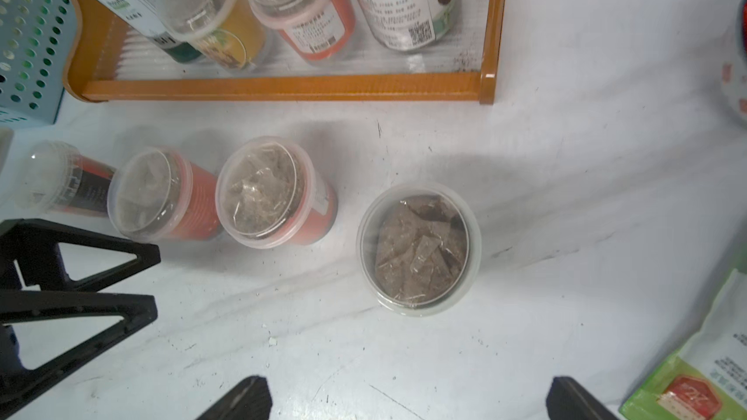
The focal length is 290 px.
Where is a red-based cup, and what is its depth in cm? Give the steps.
Position in the image: (162, 204)
Endpoints: (160, 148), (164, 238)
Span in pixels = sqrt((164 - 160)**2 + (238 - 148)**2) = 90 px
Actual span ~ 7.2 cm
Depth = focal length * actual span / span in pixels = 290 * 7.2 / 90 = 23.2 cm
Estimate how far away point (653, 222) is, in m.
0.204
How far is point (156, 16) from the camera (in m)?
0.270
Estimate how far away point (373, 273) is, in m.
0.183
